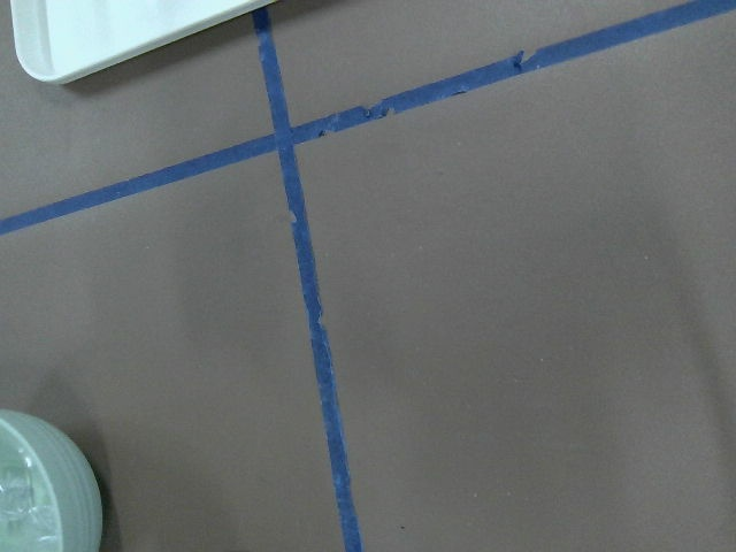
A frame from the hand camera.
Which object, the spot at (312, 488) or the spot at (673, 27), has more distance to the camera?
The spot at (312, 488)
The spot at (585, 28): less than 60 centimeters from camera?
Yes
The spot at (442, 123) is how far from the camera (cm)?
27.3 centimeters
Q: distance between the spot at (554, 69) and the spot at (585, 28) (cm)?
2.4 centimeters
